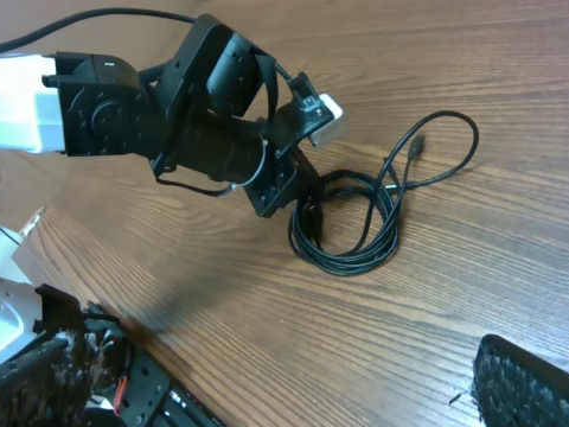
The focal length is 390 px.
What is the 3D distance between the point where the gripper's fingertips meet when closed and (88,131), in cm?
26.8

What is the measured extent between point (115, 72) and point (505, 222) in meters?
0.370

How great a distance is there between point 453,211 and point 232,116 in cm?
24.4

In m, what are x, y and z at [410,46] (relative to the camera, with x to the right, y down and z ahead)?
(0.183, -0.241, 0.550)

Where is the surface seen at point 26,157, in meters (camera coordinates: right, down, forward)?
(-0.575, -0.126, 0.857)

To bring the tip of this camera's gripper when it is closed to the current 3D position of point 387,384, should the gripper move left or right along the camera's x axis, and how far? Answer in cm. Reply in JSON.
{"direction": "right", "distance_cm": 9.3}

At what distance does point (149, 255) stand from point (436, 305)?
1.449ft

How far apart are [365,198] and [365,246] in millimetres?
67

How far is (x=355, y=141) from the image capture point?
51.4 centimetres

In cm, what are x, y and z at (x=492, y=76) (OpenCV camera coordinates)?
(25.0, -16.4, 45.4)

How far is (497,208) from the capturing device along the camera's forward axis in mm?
377

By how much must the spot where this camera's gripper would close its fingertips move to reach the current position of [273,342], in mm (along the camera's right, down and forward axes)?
(-14, 110, 336)

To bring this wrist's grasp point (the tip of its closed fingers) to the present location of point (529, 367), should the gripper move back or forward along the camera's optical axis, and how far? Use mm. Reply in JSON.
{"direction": "back", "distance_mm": 21}

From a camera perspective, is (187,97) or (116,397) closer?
(187,97)

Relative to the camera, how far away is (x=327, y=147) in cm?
53.5

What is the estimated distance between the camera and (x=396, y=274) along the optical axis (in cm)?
39.7

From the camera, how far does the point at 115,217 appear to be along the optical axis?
0.725 meters

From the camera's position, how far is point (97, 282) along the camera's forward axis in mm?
655

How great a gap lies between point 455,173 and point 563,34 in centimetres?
21.0

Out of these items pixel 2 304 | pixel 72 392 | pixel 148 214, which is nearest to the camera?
pixel 72 392

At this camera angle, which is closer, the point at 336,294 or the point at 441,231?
the point at 441,231

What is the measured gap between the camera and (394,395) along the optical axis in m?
0.344

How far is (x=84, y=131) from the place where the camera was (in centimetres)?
29.3

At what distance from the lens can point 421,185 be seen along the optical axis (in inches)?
16.99

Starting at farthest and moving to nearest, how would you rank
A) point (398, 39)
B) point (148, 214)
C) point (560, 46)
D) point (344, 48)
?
point (148, 214)
point (344, 48)
point (398, 39)
point (560, 46)

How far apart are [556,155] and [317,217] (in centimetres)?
26.1
